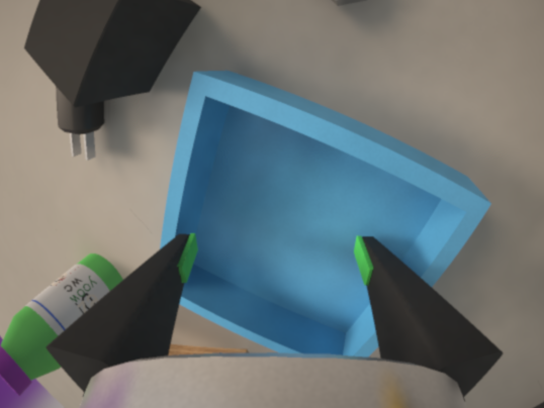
**Please tell me the depth of the bottle at (50,321) as seen from the camera. Answer in a sentence.**
Measured from the camera, the bottle at (50,321) is 5.2 inches away.

**In three-dimensional space, how far apart are the bottle at (50,321) and the block at (105,28)? Answer in a sentence.**
From the bottle at (50,321) to the block at (105,28) it is 6.2 inches.

**Checking: how far is the charger at (80,123) from my camera right now? Answer in a sentence.**
From the lens, the charger at (80,123) is about 4.8 inches away.

**10 inches — is the tray at (301,213) closer than that to the camera? Return a boolean.**
true

**I need to know which is nearer the camera, the spot at (201,88) or the spot at (96,168). Answer in a sentence.**
Between the spot at (96,168) and the spot at (201,88), the nearer to the camera turns out to be the spot at (201,88).

**Depth of the spot at (28,1) minus depth of the block at (105,28)? Answer in a sentence.**
The depth offset of the spot at (28,1) relative to the block at (105,28) is 2.0 inches.

**depth of the spot at (539,372)
Answer in a sentence.**
Measured from the camera, the spot at (539,372) is 5.0 inches away.

**How much distance separates the camera from the spot at (10,305)? Answer in a sentence.**
In this image, the depth of the spot at (10,305) is roughly 14.1 inches.

